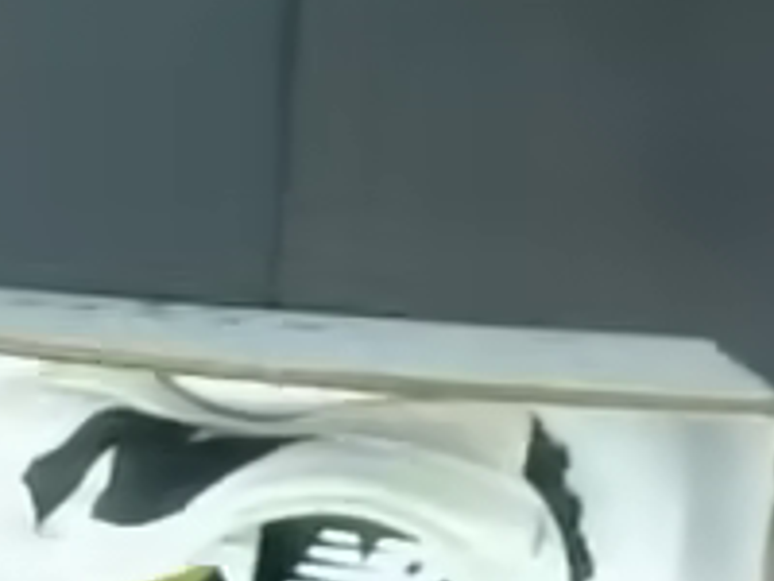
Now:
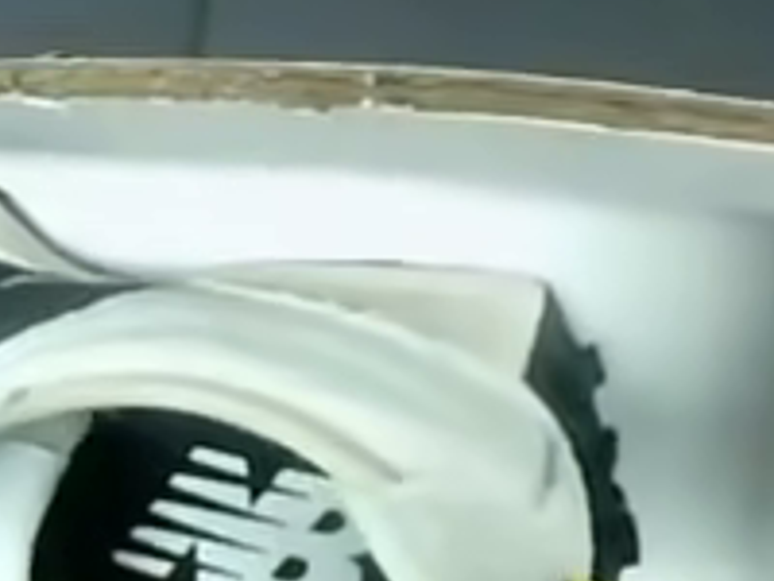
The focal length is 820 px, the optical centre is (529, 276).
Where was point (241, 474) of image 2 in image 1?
[355, 543]
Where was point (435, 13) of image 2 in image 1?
[450, 241]
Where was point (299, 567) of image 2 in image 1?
out of view
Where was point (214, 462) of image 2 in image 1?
[336, 538]
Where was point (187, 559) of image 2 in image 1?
out of view
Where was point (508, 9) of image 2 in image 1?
[498, 237]
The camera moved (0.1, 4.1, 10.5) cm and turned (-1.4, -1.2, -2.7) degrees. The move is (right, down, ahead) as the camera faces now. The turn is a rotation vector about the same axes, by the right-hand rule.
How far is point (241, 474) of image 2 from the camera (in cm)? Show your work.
In image 1: (355, 543)
Lens distortion: too large to triangulate
Estimated depth ≈ 14.7 cm
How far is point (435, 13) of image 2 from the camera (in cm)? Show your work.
In image 1: (450, 241)
Lens distortion: too large to triangulate
Estimated depth ≈ 18.5 cm
